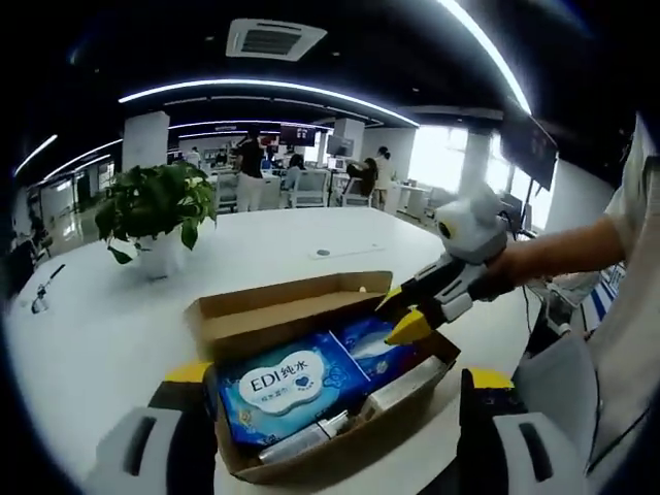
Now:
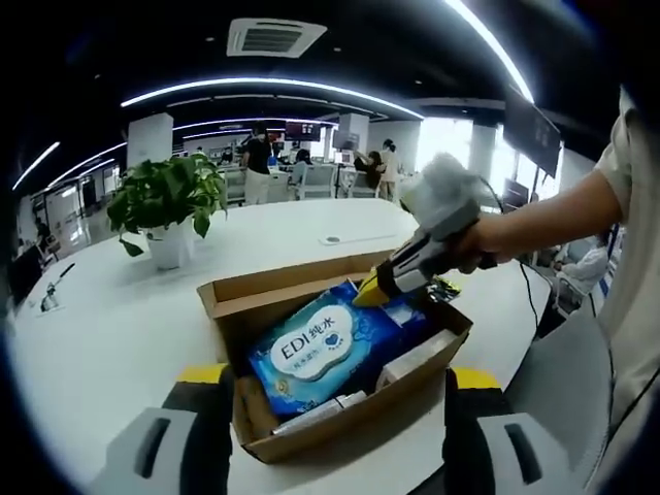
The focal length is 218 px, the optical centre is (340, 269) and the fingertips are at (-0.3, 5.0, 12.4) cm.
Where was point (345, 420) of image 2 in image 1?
[330, 446]
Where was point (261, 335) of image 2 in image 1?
[236, 366]
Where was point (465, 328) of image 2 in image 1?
[453, 355]
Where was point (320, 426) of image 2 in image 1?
[304, 454]
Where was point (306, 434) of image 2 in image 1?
[291, 460]
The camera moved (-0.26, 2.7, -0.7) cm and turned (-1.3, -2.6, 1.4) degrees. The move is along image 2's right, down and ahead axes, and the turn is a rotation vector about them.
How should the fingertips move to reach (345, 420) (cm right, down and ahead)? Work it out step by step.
Match in image 1: (330, 446)
Lens distortion: too large to triangulate
Depth by eye: about 16.8 cm
Right of the camera: about 0.5 cm
Down from the camera: about 14.1 cm
Offset = (right, down, depth) - fingertips = (0.5, 14.1, 16.8) - (-0.3, 5.0, 12.4) = (0.8, 9.1, 4.4) cm
Would closing now pinch that exact spot? no
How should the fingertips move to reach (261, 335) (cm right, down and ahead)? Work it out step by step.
Match in image 1: (236, 366)
Lens distortion: too large to triangulate
Depth by eye: about 25.9 cm
Right of the camera: about -10.2 cm
Down from the camera: about 8.6 cm
Offset = (right, down, depth) - fingertips = (-10.2, 8.6, 25.9) - (-0.3, 5.0, 12.4) = (-9.9, 3.6, 13.5) cm
Would closing now pinch that exact spot? no
